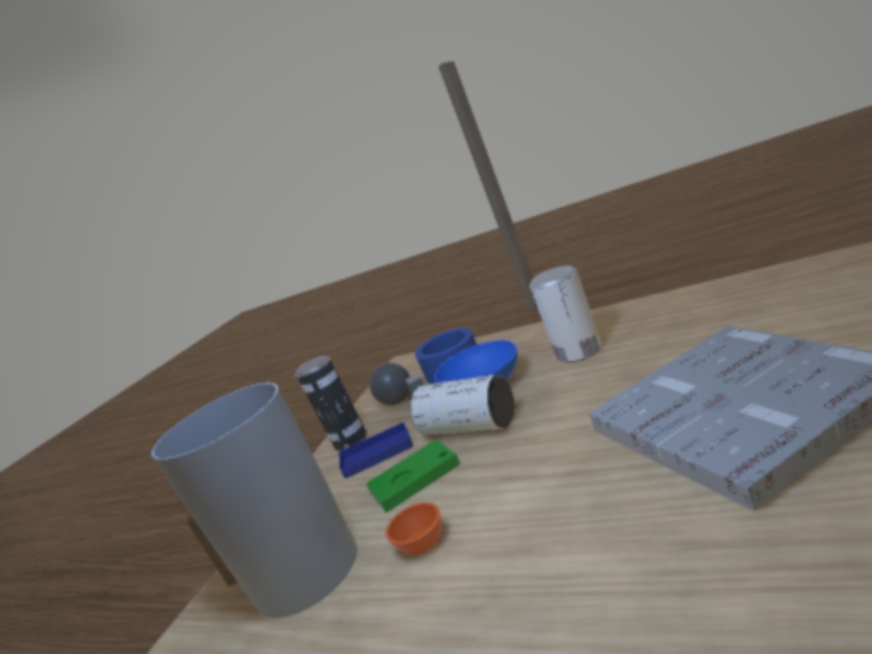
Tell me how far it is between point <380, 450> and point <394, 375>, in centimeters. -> 13.3 cm
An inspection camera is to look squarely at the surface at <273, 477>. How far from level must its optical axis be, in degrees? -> 1°
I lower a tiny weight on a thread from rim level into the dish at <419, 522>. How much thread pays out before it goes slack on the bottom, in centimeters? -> 2.1 cm
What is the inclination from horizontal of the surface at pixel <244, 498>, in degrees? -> 89°
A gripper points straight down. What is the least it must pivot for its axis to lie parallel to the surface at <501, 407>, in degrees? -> 0°
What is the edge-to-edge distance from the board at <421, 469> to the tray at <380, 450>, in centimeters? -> 4.4 cm
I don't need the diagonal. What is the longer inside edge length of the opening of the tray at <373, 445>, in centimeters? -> 9.6 cm
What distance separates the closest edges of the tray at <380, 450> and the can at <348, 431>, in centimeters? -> 1.6 cm
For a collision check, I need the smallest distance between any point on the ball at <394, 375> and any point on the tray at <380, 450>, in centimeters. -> 7.4 cm
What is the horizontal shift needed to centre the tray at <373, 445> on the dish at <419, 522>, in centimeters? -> 22.3 cm
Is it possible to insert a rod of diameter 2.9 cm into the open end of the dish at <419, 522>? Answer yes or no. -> yes
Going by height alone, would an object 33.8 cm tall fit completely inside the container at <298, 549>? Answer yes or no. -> no
